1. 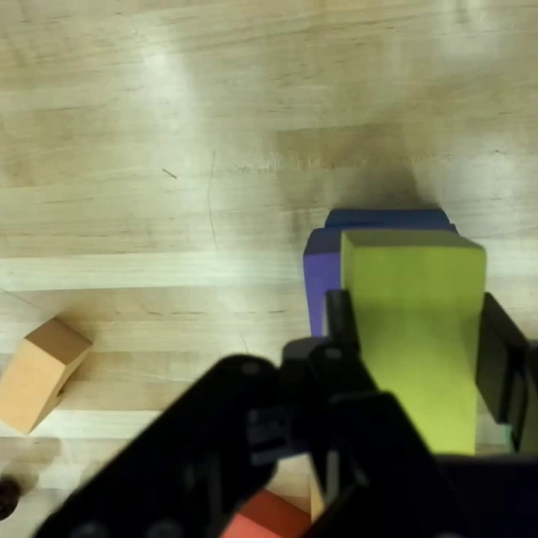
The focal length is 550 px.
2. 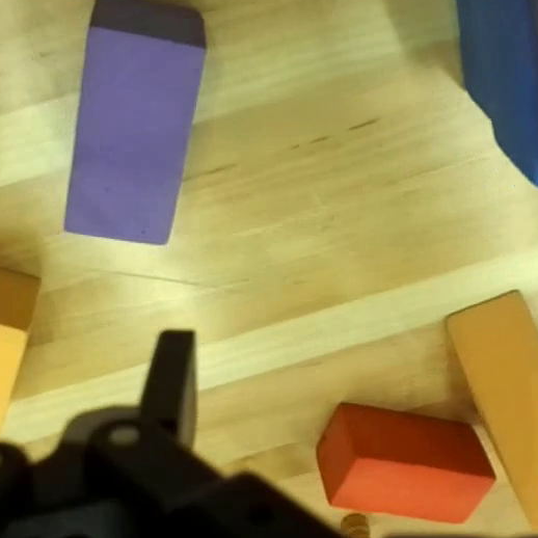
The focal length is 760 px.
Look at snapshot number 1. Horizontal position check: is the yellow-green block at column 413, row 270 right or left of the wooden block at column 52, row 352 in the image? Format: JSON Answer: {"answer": "right"}
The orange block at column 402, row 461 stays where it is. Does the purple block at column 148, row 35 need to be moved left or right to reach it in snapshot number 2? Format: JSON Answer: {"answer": "right"}
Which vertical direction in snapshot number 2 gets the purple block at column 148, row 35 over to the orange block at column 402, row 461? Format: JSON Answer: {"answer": "down"}
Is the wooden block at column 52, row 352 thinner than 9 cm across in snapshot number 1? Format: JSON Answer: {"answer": true}
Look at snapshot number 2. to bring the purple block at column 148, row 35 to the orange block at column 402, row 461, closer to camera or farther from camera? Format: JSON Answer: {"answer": "farther"}
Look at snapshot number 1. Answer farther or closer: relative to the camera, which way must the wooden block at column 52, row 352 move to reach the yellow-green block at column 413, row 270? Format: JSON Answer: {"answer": "closer"}
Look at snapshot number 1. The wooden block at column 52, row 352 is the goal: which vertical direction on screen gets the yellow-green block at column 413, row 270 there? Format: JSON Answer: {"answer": "down"}
